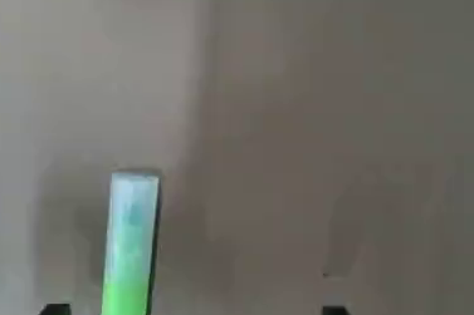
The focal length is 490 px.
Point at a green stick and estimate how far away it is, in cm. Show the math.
Position in the image: (125, 310)
Opposite edges: (101, 310), (150, 314)
Span in pixels = sqrt((150 - 101)**2 + (314 - 310)**2) = 49 px
Actual span ~ 1.6 cm
Distance from the camera = focal length * actual span / span in pixels = 490 * 1.6 / 49 = 16.0 cm
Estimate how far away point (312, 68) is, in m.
0.158
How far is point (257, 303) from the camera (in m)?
0.168
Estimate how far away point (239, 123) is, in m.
0.160
